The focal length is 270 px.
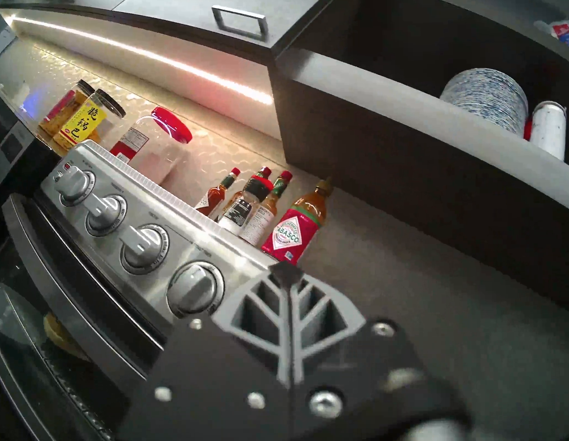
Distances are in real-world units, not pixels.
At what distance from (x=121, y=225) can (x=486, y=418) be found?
726 millimetres

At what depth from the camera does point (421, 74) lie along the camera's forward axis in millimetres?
645

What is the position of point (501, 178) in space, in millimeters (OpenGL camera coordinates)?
(300, 55, -329)

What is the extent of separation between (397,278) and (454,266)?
0.130 m

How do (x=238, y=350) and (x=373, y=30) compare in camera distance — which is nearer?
(x=238, y=350)

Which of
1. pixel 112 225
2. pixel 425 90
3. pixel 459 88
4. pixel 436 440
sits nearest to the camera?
pixel 436 440

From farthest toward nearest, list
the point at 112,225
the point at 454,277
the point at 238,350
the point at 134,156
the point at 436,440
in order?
the point at 134,156
the point at 454,277
the point at 112,225
the point at 238,350
the point at 436,440

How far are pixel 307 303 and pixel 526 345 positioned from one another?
2.236 ft

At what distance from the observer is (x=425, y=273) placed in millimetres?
561

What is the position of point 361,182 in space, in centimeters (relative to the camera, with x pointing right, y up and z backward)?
(16.5, 7.9, -56.1)

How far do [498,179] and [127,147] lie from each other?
0.719 metres

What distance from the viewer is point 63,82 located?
0.968 meters

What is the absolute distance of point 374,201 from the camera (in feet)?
1.949

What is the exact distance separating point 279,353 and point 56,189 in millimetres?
338

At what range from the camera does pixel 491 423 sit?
17.24 inches

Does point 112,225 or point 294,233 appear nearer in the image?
point 112,225

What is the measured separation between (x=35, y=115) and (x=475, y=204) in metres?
1.512

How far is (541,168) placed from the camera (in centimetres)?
31.1

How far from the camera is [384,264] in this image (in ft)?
1.898

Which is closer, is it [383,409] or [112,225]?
[383,409]

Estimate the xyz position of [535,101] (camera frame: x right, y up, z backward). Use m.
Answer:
(0.597, 0.273, -0.505)

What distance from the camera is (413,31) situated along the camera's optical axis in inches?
21.87

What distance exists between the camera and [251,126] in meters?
0.741
